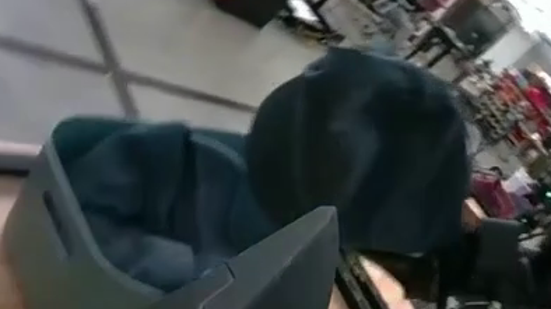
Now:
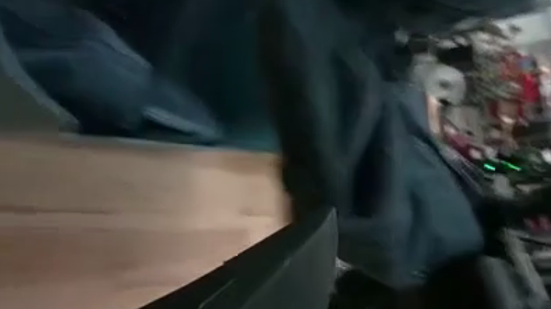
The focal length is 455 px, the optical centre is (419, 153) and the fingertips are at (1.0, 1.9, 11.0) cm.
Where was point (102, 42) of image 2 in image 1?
[159, 248]
